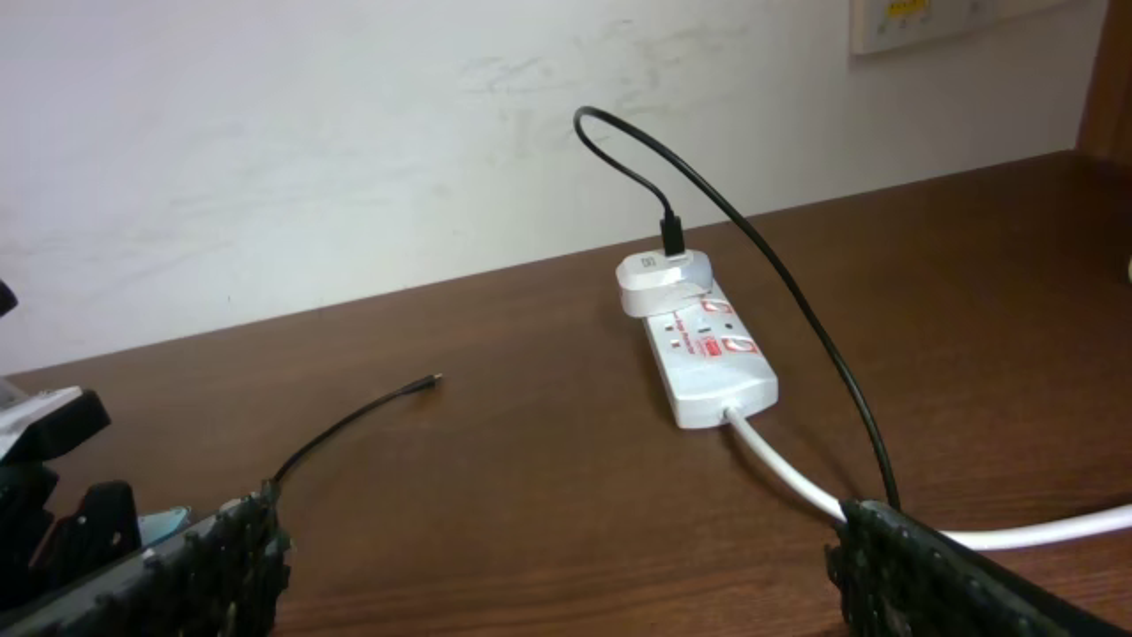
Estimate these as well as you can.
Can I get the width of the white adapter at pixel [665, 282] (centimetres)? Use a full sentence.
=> To grasp the white adapter at pixel [665, 282], the gripper must open about 4.6 cm.
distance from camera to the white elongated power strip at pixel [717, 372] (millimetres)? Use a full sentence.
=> In camera coordinates, the white elongated power strip at pixel [717, 372] has a depth of 354 mm.
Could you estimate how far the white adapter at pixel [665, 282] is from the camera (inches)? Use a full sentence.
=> Looking through the camera, the white adapter at pixel [665, 282] is about 16.4 in away.
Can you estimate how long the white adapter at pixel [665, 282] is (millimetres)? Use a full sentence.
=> Along its longest axis, the white adapter at pixel [665, 282] measures 67 mm.
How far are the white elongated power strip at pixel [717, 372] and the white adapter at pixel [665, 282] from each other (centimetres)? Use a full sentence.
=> The distance from the white elongated power strip at pixel [717, 372] to the white adapter at pixel [665, 282] is 8.9 cm.
